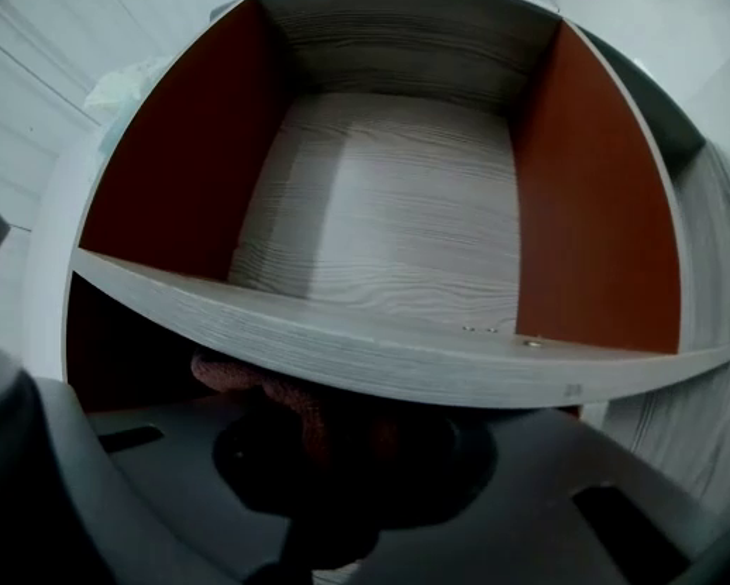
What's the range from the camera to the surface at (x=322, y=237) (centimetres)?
Approximately 18.5 centimetres.
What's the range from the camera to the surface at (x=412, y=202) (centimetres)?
Approximately 18.1 centimetres.
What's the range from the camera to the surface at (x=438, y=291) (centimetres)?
Approximately 17.7 centimetres.
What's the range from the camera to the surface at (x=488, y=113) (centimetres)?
Approximately 18.1 centimetres.
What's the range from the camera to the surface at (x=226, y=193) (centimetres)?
Approximately 15.9 centimetres.
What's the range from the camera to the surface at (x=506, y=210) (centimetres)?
Approximately 17.6 centimetres.
